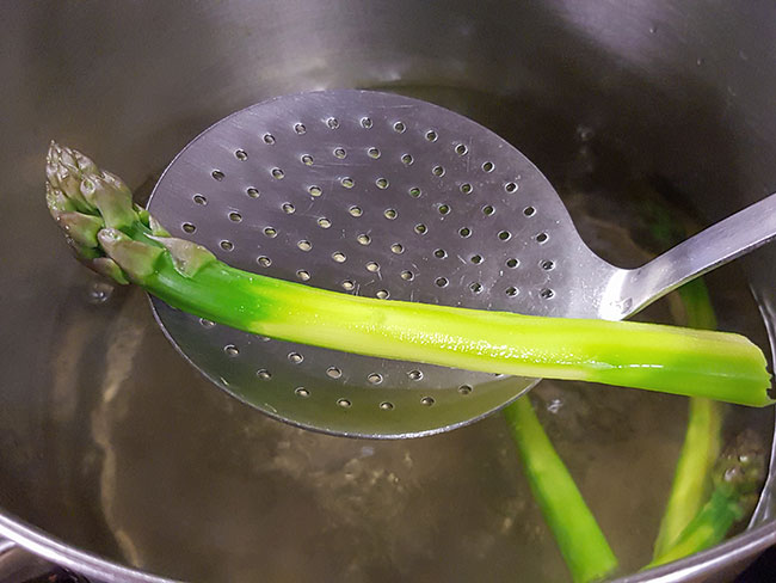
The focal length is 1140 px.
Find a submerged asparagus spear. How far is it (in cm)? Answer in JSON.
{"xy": [694, 437], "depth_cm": 39.5}
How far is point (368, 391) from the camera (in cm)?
35.2
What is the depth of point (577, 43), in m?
0.44
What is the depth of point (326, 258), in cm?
36.3
